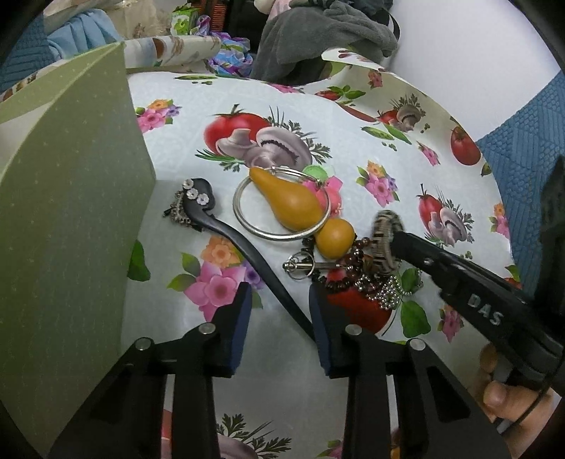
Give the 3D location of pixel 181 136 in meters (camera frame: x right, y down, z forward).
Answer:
(-0.086, -0.084, 0.162)

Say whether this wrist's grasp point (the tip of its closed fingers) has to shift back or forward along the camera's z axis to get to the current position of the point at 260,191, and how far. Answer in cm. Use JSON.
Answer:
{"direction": "forward", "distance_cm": 2.8}

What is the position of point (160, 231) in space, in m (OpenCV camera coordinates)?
(-0.079, -0.002, 0.129)

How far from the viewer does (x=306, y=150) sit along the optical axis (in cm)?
19.1

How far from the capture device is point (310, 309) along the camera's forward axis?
10.7 centimetres

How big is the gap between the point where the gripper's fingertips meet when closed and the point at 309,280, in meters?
0.024

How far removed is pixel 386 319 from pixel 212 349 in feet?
0.460

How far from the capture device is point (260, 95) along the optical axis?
0.209 metres

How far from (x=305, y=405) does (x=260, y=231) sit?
12.2cm

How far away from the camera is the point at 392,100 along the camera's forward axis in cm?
34.9

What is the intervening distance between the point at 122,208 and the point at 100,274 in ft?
0.125

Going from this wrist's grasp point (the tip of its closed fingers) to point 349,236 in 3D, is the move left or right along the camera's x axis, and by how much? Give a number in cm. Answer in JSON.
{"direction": "right", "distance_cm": 4.5}

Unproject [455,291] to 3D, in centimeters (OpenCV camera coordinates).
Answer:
(7.8, 2.6, 7.1)

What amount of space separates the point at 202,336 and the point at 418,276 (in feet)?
0.647

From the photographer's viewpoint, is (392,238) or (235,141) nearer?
(392,238)

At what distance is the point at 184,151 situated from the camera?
0.157 meters

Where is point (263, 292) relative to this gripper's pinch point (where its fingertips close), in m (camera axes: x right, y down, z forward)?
(-0.010, 0.002, 0.002)

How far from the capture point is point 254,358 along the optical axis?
0.115 metres

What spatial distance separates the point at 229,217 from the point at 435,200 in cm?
26.0

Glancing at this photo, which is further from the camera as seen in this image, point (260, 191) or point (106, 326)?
point (260, 191)

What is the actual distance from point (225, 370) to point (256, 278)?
0.077 m

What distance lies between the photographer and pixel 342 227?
13.6 centimetres

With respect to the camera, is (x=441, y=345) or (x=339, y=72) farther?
(x=339, y=72)

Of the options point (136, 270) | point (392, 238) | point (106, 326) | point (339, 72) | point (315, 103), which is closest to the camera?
point (106, 326)

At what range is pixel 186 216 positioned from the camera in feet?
0.437

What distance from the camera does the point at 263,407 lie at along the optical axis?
103 mm

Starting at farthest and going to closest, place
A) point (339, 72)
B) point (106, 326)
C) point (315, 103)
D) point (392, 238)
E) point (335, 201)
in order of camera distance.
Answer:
point (339, 72) → point (315, 103) → point (335, 201) → point (392, 238) → point (106, 326)
